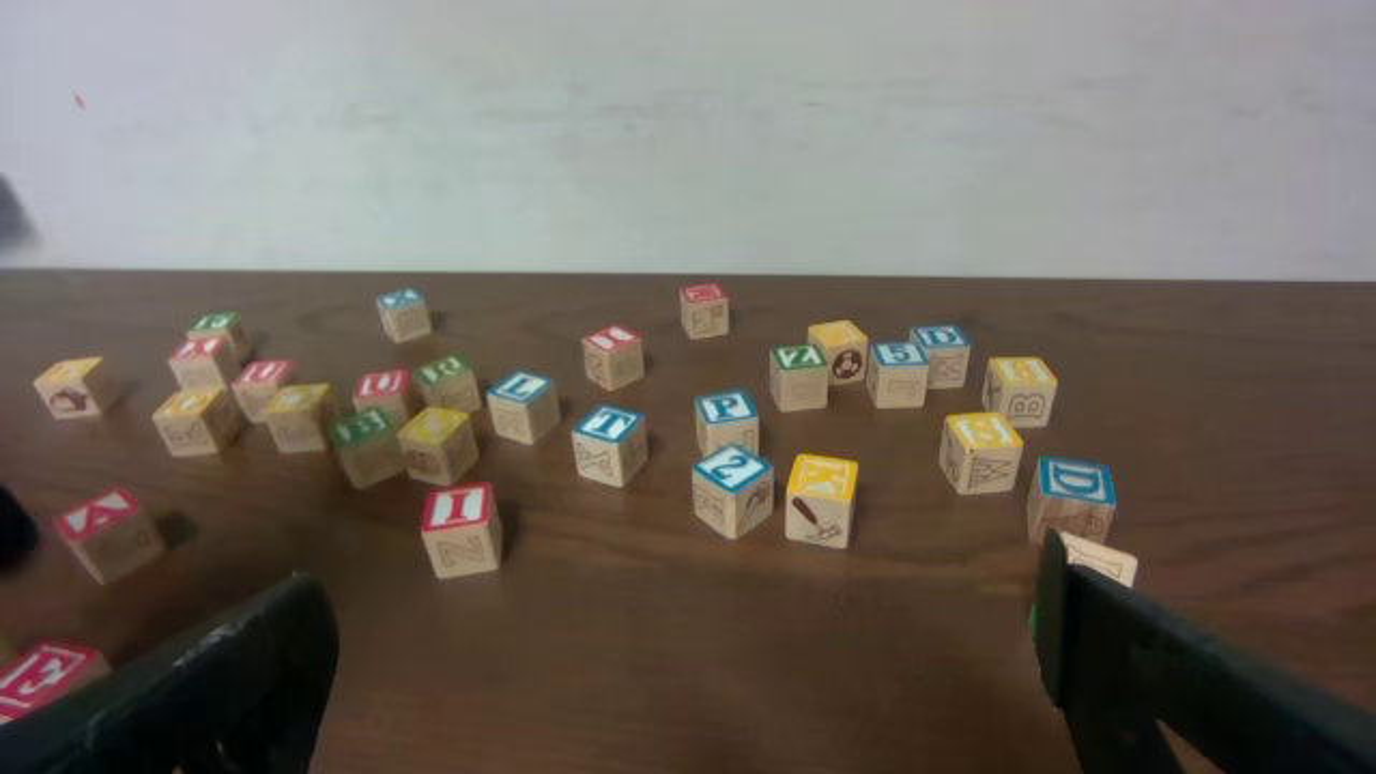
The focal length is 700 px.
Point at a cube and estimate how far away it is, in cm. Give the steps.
Pixel: (820, 512)
Endpoints: (815, 543), (825, 458)
Size in pixels = sqrt((825 - 815)^2 + (543 - 458)^2) = 86 px
True size ≈ 4.1 cm
Depth = focal length * true size / size in pixels = 700 * 4.1 / 86 = 33.4 cm
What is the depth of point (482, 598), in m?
0.319
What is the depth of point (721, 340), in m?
0.518
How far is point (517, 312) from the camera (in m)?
0.579
